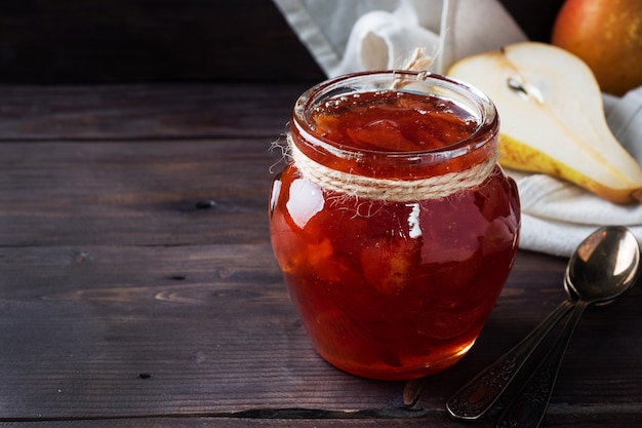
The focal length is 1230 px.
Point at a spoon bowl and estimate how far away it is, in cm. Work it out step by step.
Location: (603, 265)
Edges: (576, 295), (632, 233)
Size in pixels = sqrt((632 - 576)^2 + (295 - 233)^2) = 84 px
True size ≈ 3.6 cm
Distance = focal length * true size / size in pixels = 1230 * 3.6 / 84 = 52.7 cm
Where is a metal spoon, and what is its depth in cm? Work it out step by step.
Location: (512, 359)
Edges: (460, 417), (620, 228)
Size in pixels = sqrt((620 - 460)^2 + (417 - 228)^2) = 248 px
True size ≈ 9.6 cm
Distance = focal length * true size / size in pixels = 1230 * 9.6 / 248 = 47.6 cm
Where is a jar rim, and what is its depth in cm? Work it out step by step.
Location: (411, 84)
Edges: (294, 107), (497, 117)
Size in pixels = sqrt((497 - 294)^2 + (117 - 107)^2) = 203 px
True size ≈ 7.9 cm
Distance = focal length * true size / size in pixels = 1230 * 7.9 / 203 = 47.9 cm
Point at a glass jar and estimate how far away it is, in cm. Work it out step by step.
Location: (393, 222)
Edges: (393, 71), (393, 379)
Size in pixels = 379 - 71 = 308 px
True size ≈ 11.5 cm
Distance = focal length * true size / size in pixels = 1230 * 11.5 / 308 = 45.9 cm
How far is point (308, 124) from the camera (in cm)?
46.3
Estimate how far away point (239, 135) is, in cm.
69.6
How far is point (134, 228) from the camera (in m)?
0.59
